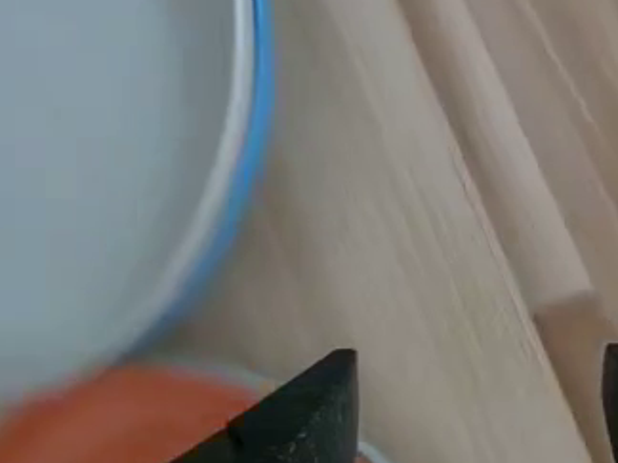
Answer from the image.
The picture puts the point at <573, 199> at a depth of 0.205m.
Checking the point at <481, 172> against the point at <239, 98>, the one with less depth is the point at <239, 98>.
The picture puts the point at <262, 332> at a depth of 0.259m.
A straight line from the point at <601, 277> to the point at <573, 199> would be 0.029m long.
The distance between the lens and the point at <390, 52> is 0.237m.
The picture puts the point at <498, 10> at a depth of 0.218m.
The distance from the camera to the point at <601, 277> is 0.200m.
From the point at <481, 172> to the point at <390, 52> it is 0.058m.
